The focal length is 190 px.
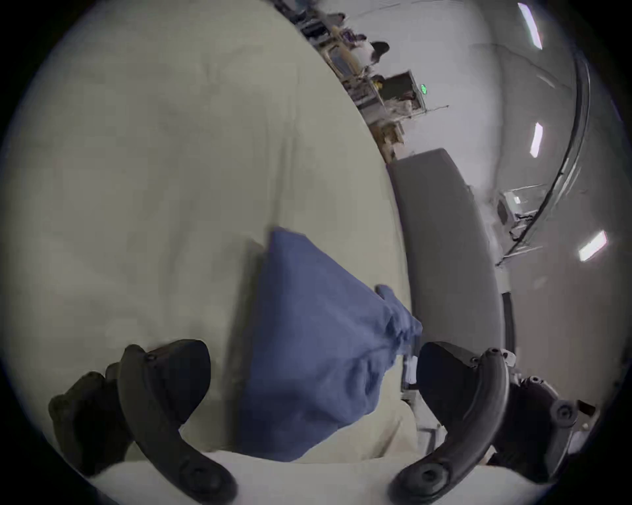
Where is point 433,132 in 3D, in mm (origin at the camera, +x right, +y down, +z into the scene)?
(4192, -4319, 4894)

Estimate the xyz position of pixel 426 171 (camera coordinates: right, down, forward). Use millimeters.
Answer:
(746, -557, 1043)

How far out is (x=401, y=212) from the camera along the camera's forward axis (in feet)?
3.45

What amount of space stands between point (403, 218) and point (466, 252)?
0.42m

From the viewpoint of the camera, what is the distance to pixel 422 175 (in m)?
1.05

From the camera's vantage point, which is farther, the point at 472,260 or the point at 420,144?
the point at 420,144

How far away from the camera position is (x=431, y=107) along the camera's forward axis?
402.7 cm

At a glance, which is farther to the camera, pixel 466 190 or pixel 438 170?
pixel 438 170

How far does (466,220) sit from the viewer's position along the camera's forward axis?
0.80m

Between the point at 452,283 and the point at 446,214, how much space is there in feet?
1.29

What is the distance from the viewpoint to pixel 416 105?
4219mm

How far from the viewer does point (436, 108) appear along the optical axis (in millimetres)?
3984

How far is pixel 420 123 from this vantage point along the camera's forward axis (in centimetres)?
470.3

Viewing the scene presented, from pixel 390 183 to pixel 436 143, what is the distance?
6.94 m

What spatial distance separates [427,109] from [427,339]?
681.7cm

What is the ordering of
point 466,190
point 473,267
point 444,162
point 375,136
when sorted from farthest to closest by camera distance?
point 375,136
point 444,162
point 466,190
point 473,267

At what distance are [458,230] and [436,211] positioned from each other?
0.18 metres

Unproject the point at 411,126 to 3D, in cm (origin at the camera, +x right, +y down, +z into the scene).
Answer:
(327.0, -435.8, 487.6)

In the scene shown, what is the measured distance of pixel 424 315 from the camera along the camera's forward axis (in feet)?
2.57

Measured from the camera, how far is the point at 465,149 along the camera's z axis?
16.851 feet

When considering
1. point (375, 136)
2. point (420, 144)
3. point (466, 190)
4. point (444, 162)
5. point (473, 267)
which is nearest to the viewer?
point (473, 267)

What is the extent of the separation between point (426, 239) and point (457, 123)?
277.82 inches

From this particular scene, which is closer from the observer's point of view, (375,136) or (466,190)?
(466,190)
